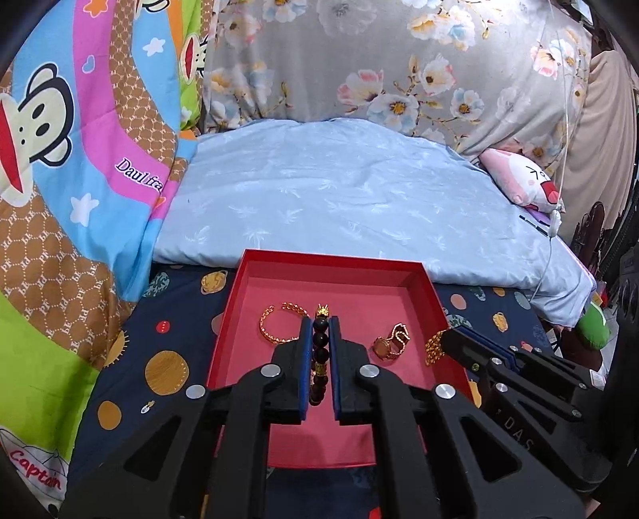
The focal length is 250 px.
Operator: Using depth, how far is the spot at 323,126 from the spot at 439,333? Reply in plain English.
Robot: Just about 95 cm.
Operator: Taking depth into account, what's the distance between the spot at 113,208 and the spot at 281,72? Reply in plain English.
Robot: Around 82 cm.
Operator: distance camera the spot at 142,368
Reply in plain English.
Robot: It's roughly 20 cm from the lens.
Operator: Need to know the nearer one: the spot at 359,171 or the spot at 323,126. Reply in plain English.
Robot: That's the spot at 359,171.
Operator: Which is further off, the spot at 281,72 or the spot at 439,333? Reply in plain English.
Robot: I'd go with the spot at 281,72.
